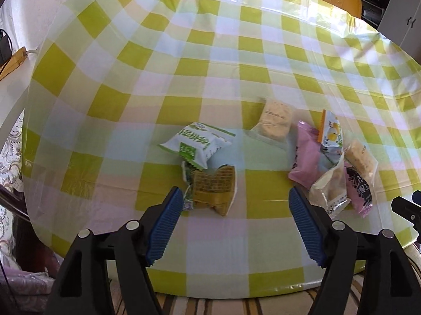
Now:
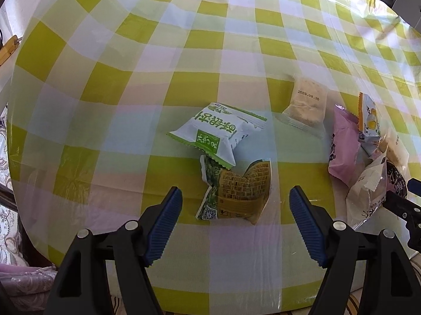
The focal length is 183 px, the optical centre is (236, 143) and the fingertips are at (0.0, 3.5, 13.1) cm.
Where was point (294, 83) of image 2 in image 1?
[265, 104]
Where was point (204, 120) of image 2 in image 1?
[186, 135]
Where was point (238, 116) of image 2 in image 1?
[212, 132]
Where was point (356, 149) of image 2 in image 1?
[316, 158]
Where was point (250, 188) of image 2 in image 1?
[215, 184]
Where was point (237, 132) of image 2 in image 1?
[210, 145]
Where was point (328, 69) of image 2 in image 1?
[301, 90]
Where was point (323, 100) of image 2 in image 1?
[289, 118]
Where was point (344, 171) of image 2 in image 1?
[304, 177]
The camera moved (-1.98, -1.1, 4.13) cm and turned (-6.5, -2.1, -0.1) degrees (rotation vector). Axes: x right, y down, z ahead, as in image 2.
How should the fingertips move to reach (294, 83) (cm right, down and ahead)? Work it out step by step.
In image 1: (265, 104)
Lens distortion: too large to triangulate
Depth by eye ≈ 19.9 cm
Right of the camera ≈ 6.9 cm
Down from the camera ≈ -7.1 cm
Offset = (right, down, depth) − fingertips = (6.9, -7.1, 19.9) − (0.0, 3.5, 13.1) = (6.9, -10.6, 6.8) cm
Would closing now pinch that exact spot? no
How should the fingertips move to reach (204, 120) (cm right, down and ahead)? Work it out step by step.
In image 1: (186, 135)
Lens distortion: too large to triangulate
Depth by eye ≈ 13.5 cm
Right of the camera = (x − centre x) × depth / focal length = (204 − 236) × 13.5 / 183 = -2.4 cm
Down from the camera = (y − centre y) × depth / focal length = (120 − 143) × 13.5 / 183 = -1.7 cm
Offset = (right, down, depth) − fingertips = (-2.4, -1.7, 13.5) − (0.0, 3.5, 13.1) = (-2.4, -5.2, 0.4) cm
Would closing now pinch that exact spot? no
